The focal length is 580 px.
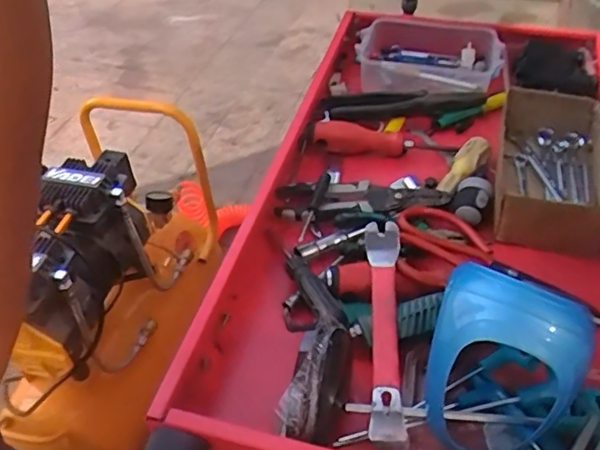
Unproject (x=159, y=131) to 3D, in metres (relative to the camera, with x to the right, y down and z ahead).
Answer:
(-0.424, -0.280, 1.738)

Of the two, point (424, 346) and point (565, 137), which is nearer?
point (424, 346)

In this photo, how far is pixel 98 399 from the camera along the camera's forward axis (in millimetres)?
881

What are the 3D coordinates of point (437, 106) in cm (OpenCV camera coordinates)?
(17.6, -15.2, 74.0)

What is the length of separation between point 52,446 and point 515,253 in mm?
714

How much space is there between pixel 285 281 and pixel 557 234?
0.847 feet

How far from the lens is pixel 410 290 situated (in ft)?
1.648

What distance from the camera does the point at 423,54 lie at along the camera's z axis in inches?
31.84

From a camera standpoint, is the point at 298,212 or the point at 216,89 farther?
the point at 216,89

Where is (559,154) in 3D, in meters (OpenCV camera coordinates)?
(0.288, -0.078, 0.639)

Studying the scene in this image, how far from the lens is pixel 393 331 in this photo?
46.6 cm

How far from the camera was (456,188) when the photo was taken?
60.9 cm

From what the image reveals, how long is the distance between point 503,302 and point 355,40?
1.666 ft

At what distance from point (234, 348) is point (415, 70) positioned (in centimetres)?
46.3

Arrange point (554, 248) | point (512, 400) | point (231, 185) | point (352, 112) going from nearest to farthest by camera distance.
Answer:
point (512, 400) → point (554, 248) → point (352, 112) → point (231, 185)

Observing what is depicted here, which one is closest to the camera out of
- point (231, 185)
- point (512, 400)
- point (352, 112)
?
point (512, 400)

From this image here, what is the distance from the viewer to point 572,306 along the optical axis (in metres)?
0.393

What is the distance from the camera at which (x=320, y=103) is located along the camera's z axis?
76.5 cm

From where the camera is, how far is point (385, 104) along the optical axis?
732 millimetres

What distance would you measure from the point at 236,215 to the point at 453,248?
99.7 cm

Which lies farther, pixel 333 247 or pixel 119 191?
pixel 119 191

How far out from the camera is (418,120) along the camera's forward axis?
719 mm

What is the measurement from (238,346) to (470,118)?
42.5cm
